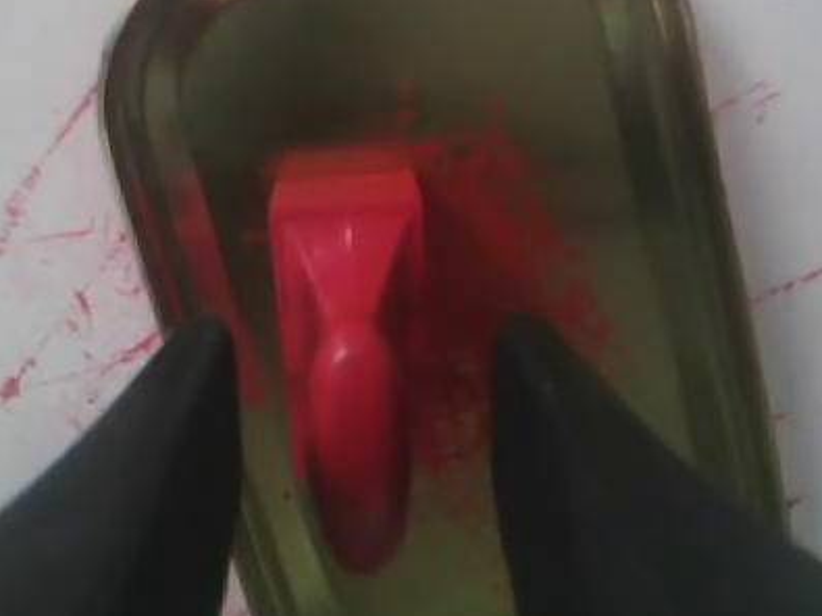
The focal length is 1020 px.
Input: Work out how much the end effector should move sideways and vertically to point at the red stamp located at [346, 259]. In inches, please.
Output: Left 0.1 inches, up 0.9 inches
